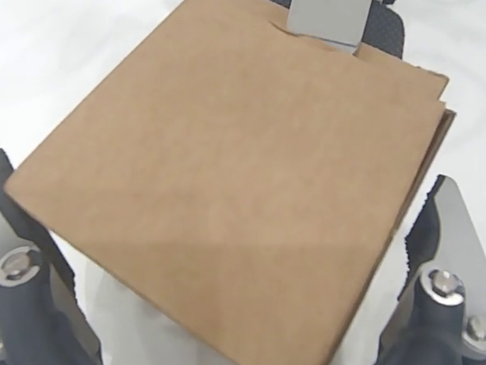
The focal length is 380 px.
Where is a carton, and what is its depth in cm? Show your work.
Location: (230, 177)
Endpoints: (118, 64), (384, 252)
Size in the image = √((384 - 118)² + (252 - 64)²) = 326 px
Physical size ≈ 8.2 cm
Depth = focal length × physical size / size in the image = 380 × 8.2 / 326 = 9.6 cm
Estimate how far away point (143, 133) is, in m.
0.09
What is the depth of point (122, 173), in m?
0.09
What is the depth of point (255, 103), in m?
0.10
